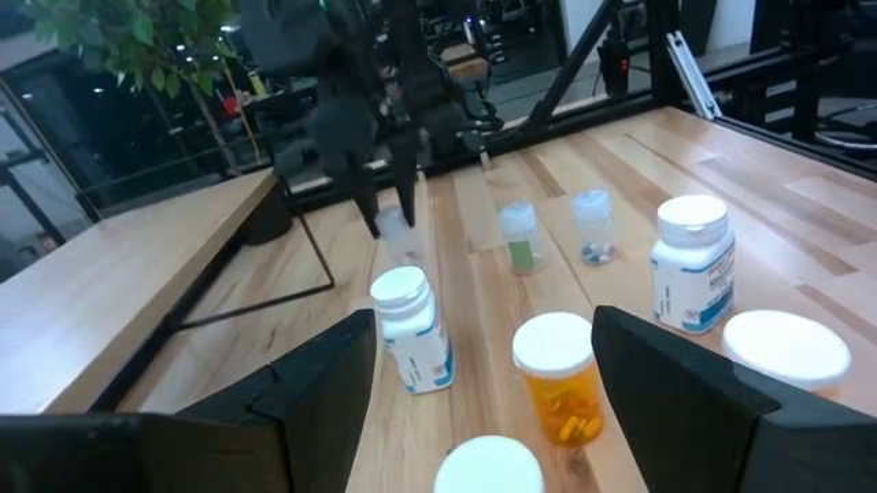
(1) To bring the white bottle at (x=413, y=330) toward the orange bottle at (x=552, y=349), should the gripper drag it rightward in the image?
a: yes
b: no
Solution: a
(2) Which way should the wrist shift in the image, right or left, to go from hovering above the white cap at (x=787, y=347) to hovering above the orange bottle at (x=552, y=349)?
a: left
b: right
Solution: a
(3) Which of the white bottle at (x=413, y=330) or the white cap at (x=787, y=347) would come nearer the other if slid leftward in the camera's view?
a: the white cap
b: the white bottle
Solution: a
